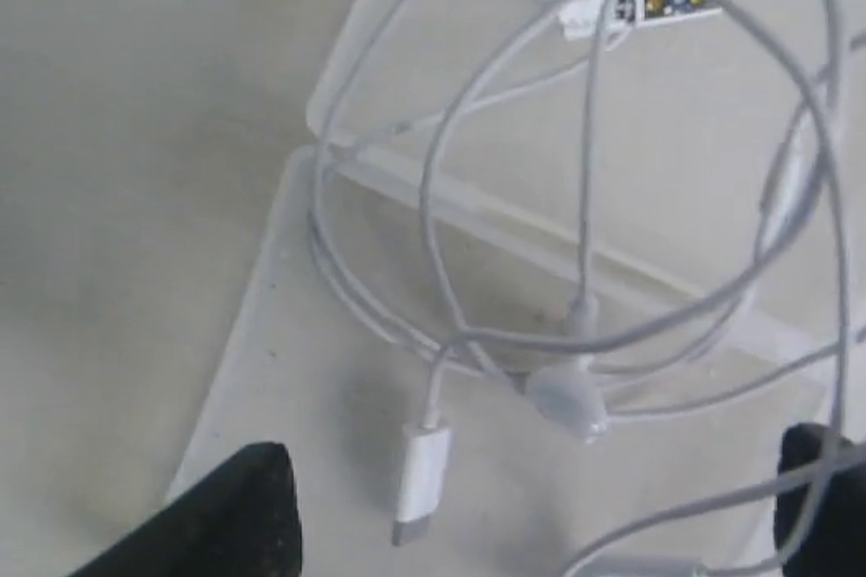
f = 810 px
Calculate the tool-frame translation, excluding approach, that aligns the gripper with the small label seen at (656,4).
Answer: 0.023 m to the right, then 0.067 m up
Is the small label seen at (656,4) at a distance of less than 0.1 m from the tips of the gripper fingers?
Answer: yep
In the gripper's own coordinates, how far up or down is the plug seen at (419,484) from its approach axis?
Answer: 0.022 m down
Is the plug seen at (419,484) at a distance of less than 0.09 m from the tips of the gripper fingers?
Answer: yep
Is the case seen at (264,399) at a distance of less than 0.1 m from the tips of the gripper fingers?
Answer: yep
